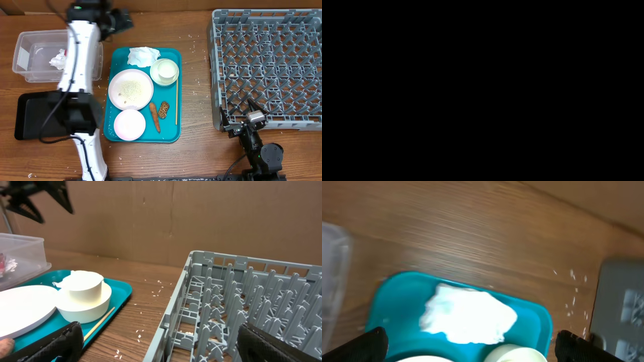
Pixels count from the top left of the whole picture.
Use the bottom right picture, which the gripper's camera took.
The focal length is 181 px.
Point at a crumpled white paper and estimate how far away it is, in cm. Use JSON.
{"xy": [469, 313], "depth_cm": 27.4}
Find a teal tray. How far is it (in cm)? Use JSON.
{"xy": [397, 295], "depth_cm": 25.7}
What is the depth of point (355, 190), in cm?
24.1
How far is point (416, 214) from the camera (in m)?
0.268
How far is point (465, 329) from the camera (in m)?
0.278
